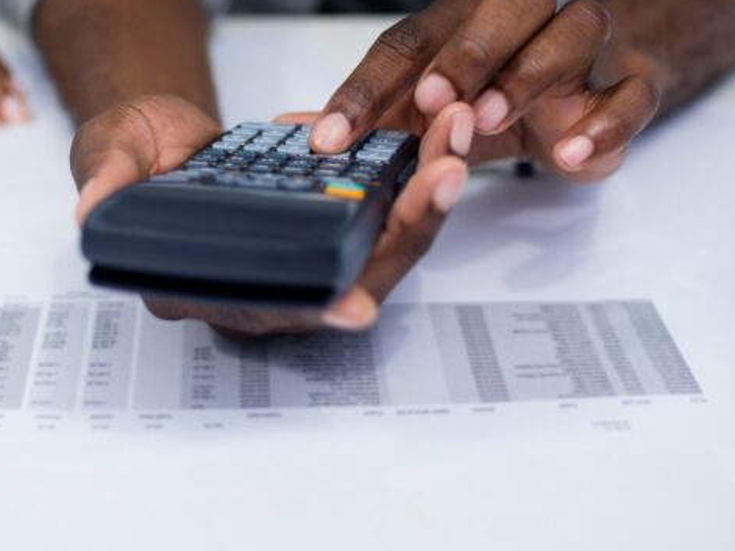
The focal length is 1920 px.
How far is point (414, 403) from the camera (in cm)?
59.8
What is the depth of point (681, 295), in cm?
65.2
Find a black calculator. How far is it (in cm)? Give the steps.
Pixel: (252, 217)
Edges: (86, 255), (408, 177)
Apparent size = √((408 - 86)² + (255 - 177)²) = 331 px
Actual size ≈ 9.5 cm
Depth = focal length · actual size / apparent size = 1920 · 9.5 / 331 = 55.1 cm
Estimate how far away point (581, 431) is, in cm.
58.7
